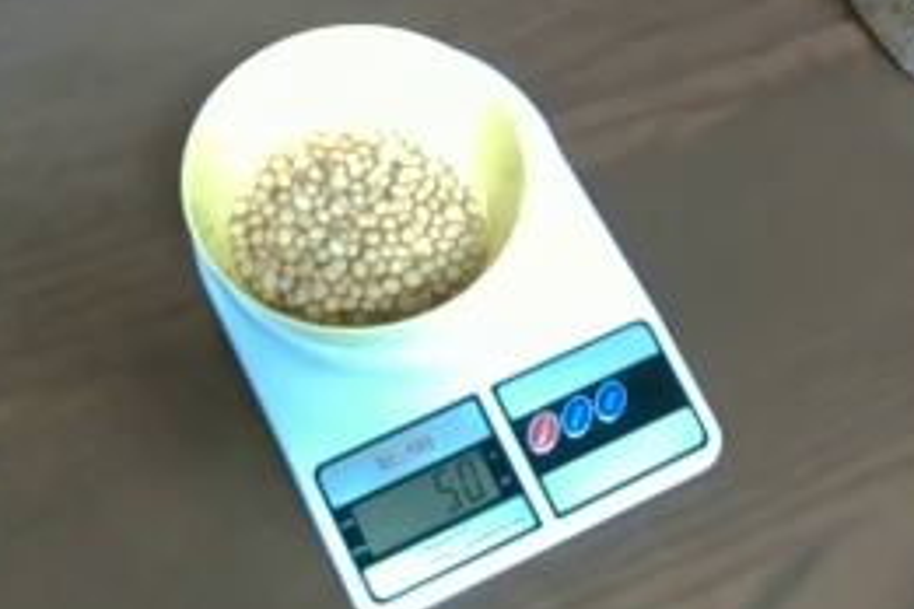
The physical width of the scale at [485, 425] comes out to 150 mm.
